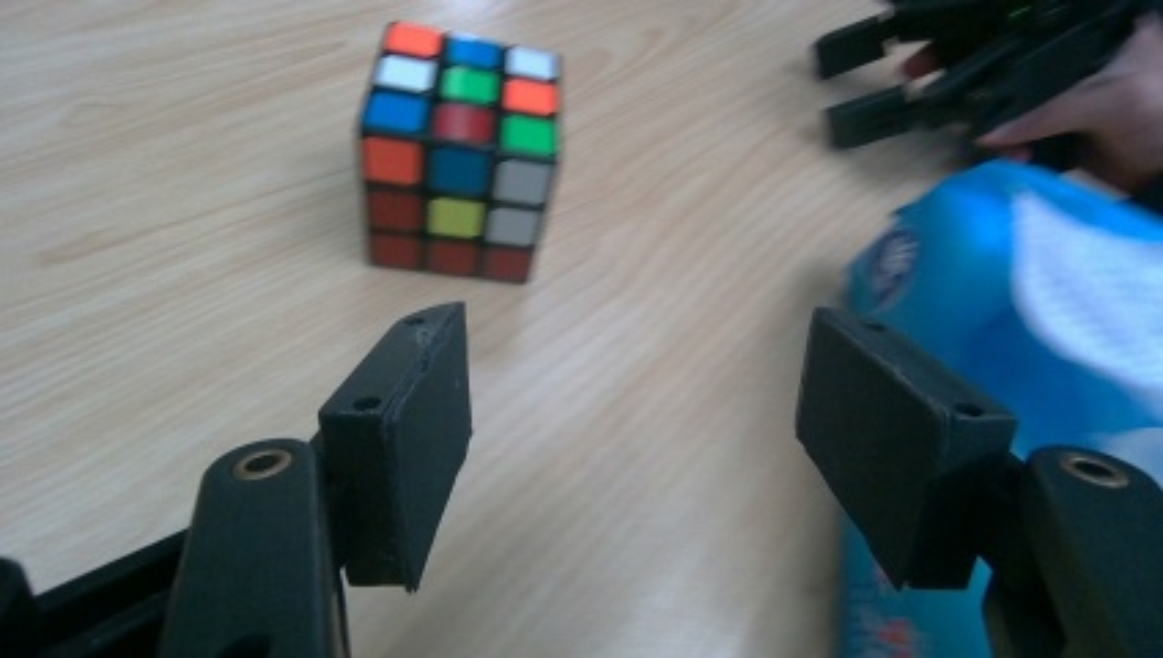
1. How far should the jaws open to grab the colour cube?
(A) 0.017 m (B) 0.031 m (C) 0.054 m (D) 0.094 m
(C)
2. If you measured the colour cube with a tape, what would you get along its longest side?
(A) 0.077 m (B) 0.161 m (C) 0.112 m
(A)
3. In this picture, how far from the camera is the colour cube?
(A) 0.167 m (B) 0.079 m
(A)
